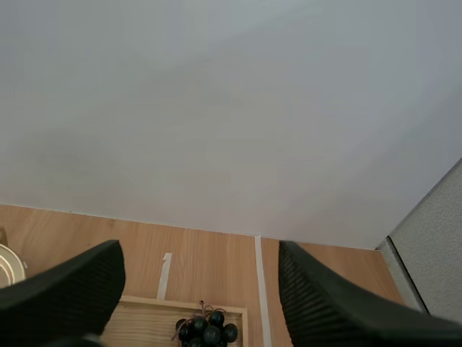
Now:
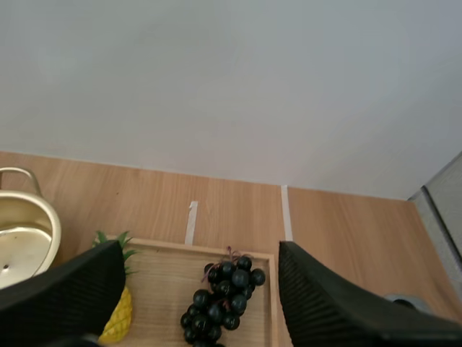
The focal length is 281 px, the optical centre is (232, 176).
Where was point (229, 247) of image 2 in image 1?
[201, 301]
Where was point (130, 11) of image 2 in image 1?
[115, 79]
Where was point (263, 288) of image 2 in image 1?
[235, 343]
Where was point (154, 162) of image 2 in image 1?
[129, 213]
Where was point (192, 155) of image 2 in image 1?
[168, 206]
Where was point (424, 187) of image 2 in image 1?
[388, 237]
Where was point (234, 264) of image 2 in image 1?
[207, 320]
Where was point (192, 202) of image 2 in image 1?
[166, 254]
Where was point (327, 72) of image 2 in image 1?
[292, 135]
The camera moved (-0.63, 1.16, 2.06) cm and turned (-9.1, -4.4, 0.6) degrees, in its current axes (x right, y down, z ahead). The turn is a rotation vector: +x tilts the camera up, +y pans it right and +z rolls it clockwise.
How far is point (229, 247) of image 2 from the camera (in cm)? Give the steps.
In image 1: (201, 301)
Lens distortion: small
With the camera's turn undone = (201, 301) rotated by (9.1, 4.4, -0.6) degrees = (225, 250)
Disparity in x = 225 - 229 = -4 px, too small to triangulate
Estimated depth ≈ 41.0 cm
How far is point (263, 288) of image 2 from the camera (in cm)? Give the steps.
In image 1: (235, 343)
Lens distortion: small
With the camera's turn undone = (235, 343) rotated by (9.1, 4.4, -0.6) degrees = (257, 288)
Disparity in x = 257 - 263 = -6 px, too small to triangulate
Estimated depth ≈ 40.3 cm
